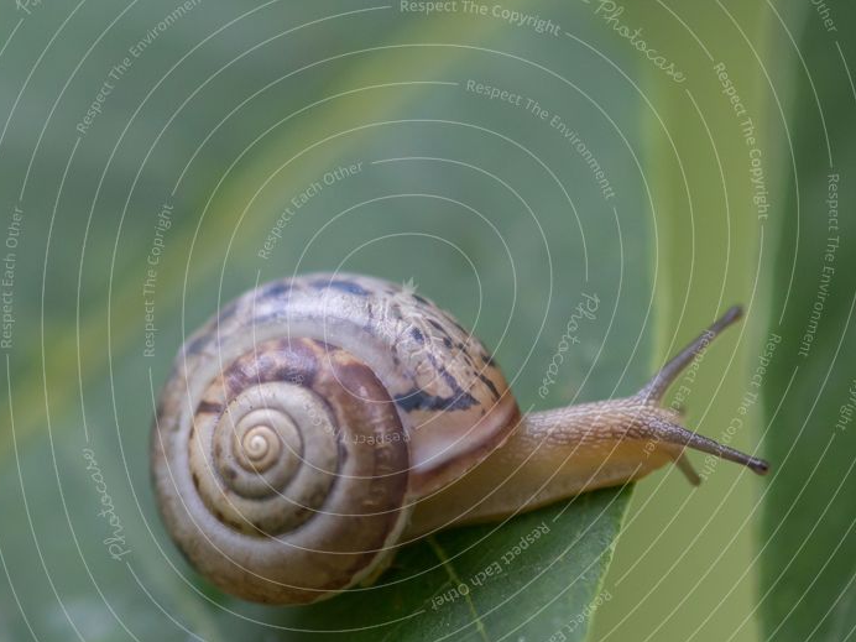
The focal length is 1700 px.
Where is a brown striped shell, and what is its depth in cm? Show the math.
Pixel: (317, 432)
Endpoints: (173, 533), (463, 330)
Apparent span = sqrt((463 - 173)^2 + (533 - 330)^2) = 354 px
Physical span ≈ 1.5 cm
Depth = focal length * physical span / apparent span = 1700 * 1.5 / 354 = 7.2 cm
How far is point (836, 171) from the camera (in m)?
0.074
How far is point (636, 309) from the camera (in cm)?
7.3
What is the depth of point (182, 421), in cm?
7.3
